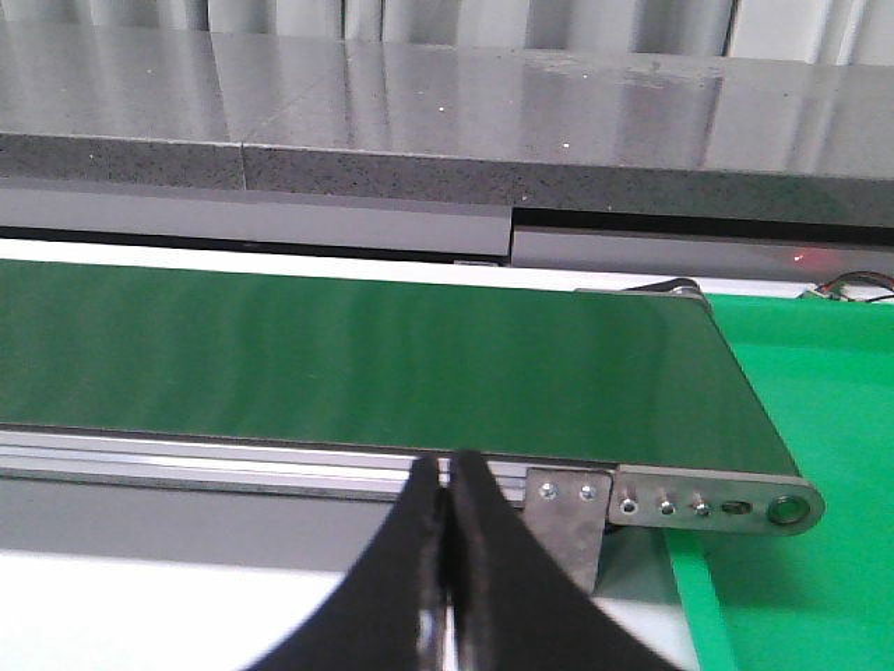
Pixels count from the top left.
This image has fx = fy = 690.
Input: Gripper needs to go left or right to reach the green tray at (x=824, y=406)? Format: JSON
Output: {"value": "right"}
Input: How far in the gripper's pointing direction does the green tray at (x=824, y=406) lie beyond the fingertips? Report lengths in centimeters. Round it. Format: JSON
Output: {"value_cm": 29}
